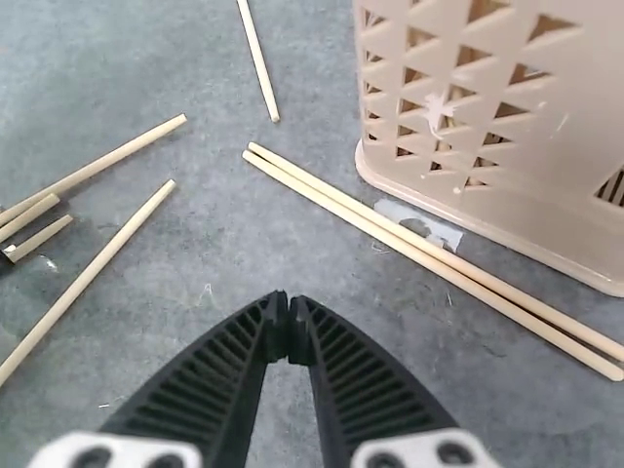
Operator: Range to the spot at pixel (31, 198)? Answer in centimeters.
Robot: ~24.2 cm
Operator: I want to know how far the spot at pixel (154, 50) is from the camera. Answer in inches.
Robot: ~10.7 in
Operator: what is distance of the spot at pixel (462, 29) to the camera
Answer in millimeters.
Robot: ~117 mm
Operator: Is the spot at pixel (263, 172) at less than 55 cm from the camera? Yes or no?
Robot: yes
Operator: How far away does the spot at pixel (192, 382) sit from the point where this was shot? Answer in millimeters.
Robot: ~92 mm
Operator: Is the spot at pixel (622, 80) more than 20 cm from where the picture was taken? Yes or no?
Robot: no
